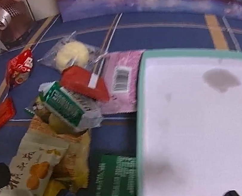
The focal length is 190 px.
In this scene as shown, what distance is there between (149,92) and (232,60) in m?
0.140

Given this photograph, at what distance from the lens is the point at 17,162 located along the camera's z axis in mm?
159

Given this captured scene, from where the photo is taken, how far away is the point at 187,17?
1.200ft

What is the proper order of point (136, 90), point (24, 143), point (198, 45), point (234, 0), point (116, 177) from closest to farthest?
point (116, 177), point (24, 143), point (136, 90), point (198, 45), point (234, 0)

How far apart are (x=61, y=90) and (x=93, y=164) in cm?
9.1

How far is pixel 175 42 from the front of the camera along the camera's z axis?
0.308 metres

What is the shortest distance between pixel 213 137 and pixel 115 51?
0.713ft

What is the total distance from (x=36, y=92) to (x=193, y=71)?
25.8cm

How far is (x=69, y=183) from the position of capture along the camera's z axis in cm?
17.1

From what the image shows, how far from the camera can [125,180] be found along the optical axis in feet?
0.514

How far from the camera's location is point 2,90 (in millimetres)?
338

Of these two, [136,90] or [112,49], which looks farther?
[112,49]

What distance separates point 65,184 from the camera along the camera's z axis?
0.169 meters

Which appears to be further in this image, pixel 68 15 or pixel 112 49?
pixel 68 15

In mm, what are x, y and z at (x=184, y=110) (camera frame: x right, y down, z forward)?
(77, 14, 216)

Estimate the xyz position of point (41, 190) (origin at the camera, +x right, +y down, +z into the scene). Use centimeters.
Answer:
(-7.4, 7.8, 13.9)

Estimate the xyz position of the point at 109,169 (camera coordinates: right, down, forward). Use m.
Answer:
(-0.012, 0.068, 0.167)

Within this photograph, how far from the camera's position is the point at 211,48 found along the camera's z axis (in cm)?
28.6

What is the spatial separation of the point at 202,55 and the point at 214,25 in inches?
5.95

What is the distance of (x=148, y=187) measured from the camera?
16.9cm

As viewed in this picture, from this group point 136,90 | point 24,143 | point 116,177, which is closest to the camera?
point 116,177

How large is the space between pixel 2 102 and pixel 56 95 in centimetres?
18.5

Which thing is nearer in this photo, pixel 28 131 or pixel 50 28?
pixel 28 131
